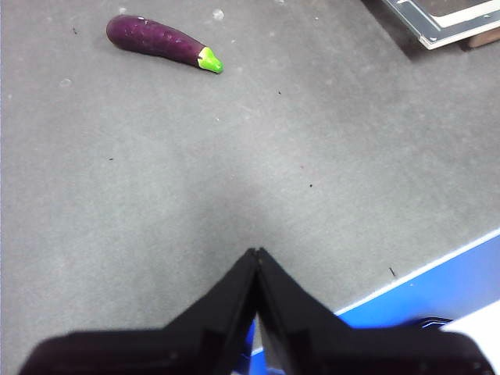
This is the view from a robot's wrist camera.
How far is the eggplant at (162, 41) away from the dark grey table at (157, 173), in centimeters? About 17.6 centimeters apart.
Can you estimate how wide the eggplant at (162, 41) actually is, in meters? My estimate is 0.038 meters.
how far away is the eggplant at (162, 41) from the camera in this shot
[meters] It's about 0.448 meters away.
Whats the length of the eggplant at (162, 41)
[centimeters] Roughly 15.3 centimeters.
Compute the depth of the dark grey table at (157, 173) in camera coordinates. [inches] 15.7 inches or so.
